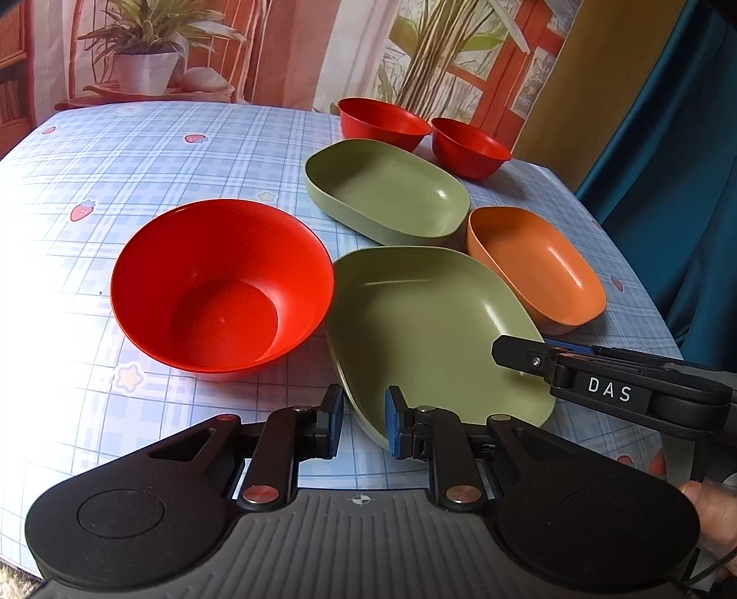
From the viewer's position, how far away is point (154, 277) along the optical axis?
6.36 inches

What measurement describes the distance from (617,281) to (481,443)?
41.6 cm

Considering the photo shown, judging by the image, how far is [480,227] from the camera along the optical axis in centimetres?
29.2

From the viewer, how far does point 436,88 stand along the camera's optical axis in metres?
0.484

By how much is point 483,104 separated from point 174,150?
1.602 ft

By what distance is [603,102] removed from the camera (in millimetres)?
465

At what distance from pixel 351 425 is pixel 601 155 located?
2.526 feet

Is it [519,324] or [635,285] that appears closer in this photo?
[519,324]

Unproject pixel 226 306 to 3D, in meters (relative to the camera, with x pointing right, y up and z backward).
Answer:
(-0.075, 0.001, -0.187)

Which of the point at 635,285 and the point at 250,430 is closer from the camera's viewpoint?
the point at 250,430

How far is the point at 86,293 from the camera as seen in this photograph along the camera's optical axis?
0.169 m

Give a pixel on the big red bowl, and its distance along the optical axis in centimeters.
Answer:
(221,286), 19.3 centimeters

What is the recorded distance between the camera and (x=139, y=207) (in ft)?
0.743

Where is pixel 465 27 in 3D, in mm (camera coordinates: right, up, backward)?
(164, 436, -389)

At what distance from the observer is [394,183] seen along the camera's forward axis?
32.3cm

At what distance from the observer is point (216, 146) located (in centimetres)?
30.6

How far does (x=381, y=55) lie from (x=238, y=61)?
22.7 centimetres

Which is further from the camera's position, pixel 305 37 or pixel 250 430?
pixel 305 37
